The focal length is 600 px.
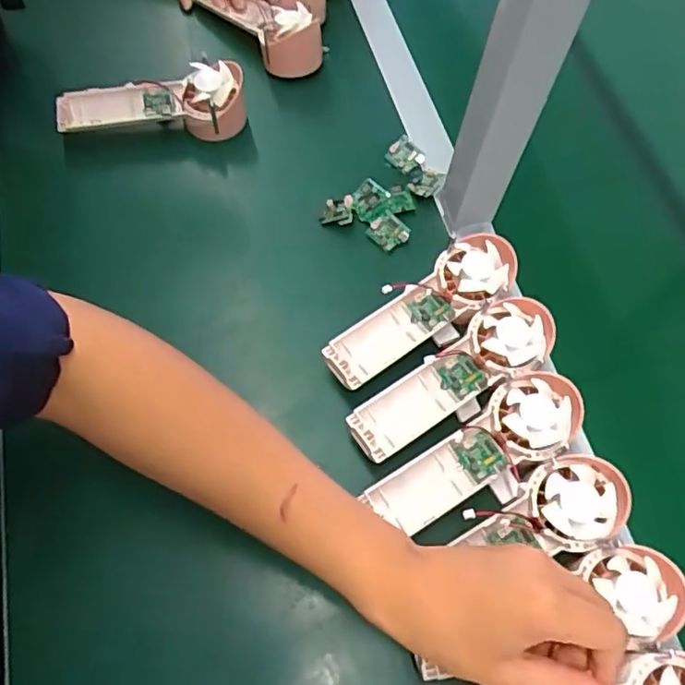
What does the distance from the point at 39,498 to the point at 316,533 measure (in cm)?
21.3

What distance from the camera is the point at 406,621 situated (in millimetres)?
329

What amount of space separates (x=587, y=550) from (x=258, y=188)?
0.427 m

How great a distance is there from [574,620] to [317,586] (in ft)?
0.597

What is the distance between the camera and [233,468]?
34.1 cm

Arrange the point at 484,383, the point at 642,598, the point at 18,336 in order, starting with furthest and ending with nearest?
the point at 484,383, the point at 642,598, the point at 18,336

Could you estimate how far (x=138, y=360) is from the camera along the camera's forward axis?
336 millimetres

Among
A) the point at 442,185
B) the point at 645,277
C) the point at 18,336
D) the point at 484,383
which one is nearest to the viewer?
the point at 18,336

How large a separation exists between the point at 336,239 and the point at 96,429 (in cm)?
28.6

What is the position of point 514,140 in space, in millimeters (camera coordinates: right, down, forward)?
(139, -163, 483)

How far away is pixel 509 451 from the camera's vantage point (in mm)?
442

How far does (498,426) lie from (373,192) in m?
0.242

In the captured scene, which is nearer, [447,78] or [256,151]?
[256,151]

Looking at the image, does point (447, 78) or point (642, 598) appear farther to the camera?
point (447, 78)

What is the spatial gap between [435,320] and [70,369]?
270 mm

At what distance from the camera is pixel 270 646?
0.406m

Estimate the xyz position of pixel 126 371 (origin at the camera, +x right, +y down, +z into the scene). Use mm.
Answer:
(-120, 16, 333)

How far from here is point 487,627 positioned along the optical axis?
12.36 inches

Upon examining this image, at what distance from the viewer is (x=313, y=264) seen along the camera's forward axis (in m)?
0.544

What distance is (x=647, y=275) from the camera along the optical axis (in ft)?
2.662

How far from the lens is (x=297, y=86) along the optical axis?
2.084ft

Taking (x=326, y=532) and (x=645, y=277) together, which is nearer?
(x=326, y=532)

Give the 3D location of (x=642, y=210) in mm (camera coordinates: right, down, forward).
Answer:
(395, -174, 790)
